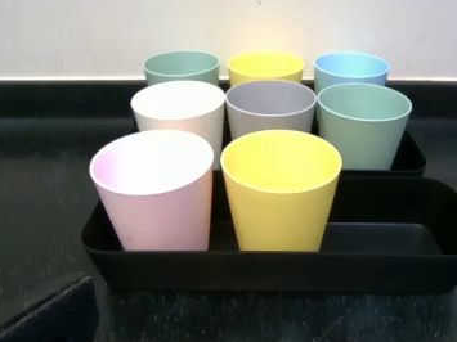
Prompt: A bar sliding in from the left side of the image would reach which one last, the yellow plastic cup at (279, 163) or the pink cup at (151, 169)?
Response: the yellow plastic cup

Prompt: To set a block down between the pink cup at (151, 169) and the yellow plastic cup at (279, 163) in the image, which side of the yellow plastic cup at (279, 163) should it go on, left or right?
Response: left

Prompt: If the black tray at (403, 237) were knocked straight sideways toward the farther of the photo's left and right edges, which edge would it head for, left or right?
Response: left

